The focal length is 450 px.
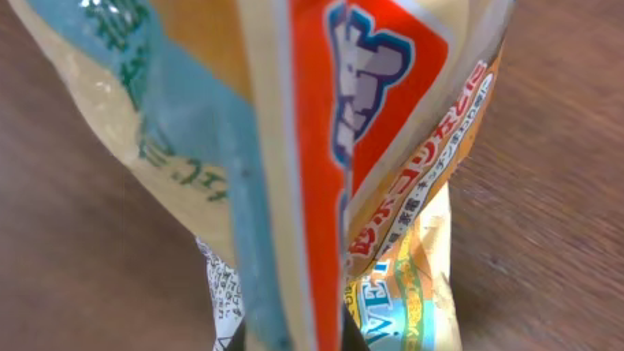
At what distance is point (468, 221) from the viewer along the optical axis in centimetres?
14.1

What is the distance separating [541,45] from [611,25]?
23mm

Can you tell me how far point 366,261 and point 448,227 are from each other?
29 millimetres

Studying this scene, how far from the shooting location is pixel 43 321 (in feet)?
0.452

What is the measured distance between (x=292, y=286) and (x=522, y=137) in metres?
0.102

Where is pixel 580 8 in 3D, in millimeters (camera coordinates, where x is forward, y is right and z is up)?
(139, 84, 53)

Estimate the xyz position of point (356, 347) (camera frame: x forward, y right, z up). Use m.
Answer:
(0.070, 0.007, -0.026)

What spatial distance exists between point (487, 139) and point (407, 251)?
0.043 meters

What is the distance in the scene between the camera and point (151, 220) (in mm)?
137

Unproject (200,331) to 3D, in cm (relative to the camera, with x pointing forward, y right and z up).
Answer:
(14.0, -3.5, -4.8)

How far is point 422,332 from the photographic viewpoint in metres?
0.140

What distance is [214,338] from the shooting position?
14.0 centimetres

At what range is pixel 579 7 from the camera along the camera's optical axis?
0.454ft

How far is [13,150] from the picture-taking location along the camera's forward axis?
0.135 m

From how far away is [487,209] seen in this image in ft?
0.462

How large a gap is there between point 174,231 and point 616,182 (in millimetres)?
139

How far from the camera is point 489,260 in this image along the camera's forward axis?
0.141 m

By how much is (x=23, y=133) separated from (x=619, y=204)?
0.616 ft
